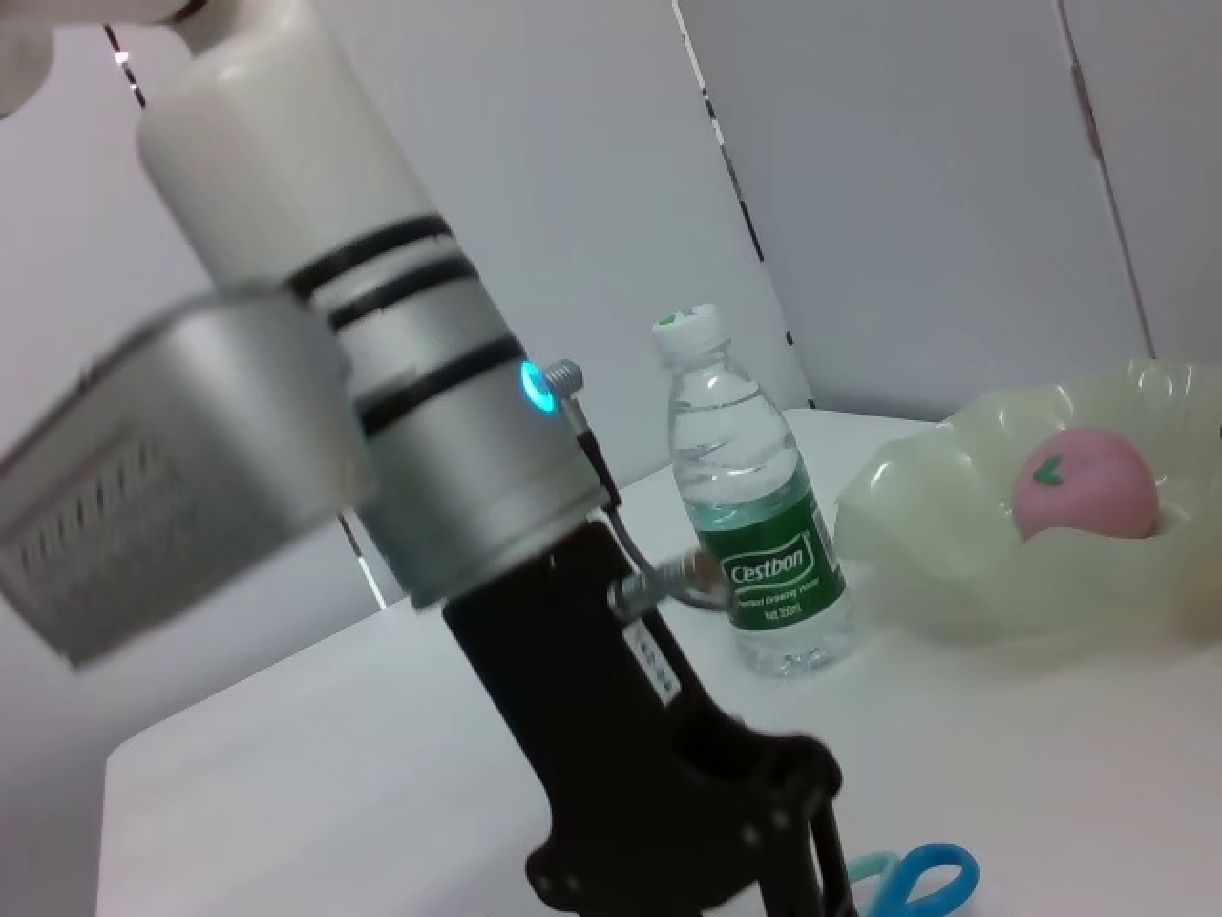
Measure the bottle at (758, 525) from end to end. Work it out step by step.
Actual span ~ 17.9 cm
Edge pixels: (684, 312), (809, 669)
Span in pixels = sqrt((809 - 684)**2 + (669 - 312)**2) = 378 px
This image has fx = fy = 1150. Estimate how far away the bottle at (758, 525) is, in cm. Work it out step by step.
Depth = focal length * actual span / span in pixels = 1150 * 17.9 / 378 = 54.5 cm
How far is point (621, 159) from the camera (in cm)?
92.4
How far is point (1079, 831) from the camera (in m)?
0.382
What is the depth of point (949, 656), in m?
0.518
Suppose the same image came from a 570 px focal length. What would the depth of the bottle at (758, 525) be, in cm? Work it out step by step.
Depth = focal length * actual span / span in pixels = 570 * 17.9 / 378 = 27.0 cm
